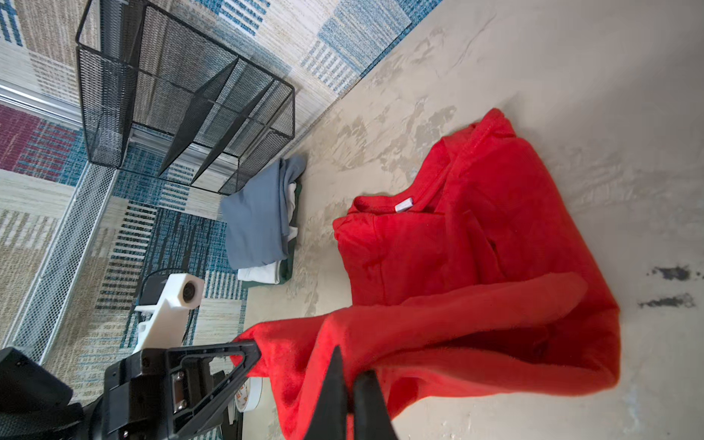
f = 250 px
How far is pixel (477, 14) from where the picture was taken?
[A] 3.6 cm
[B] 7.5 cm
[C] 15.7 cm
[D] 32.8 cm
D
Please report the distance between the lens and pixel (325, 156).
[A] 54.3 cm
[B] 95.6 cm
A
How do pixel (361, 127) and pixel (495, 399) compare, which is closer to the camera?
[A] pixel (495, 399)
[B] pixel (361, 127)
A
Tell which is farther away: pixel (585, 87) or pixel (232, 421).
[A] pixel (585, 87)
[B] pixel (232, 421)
B
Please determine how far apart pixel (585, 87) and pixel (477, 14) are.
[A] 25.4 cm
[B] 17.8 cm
B
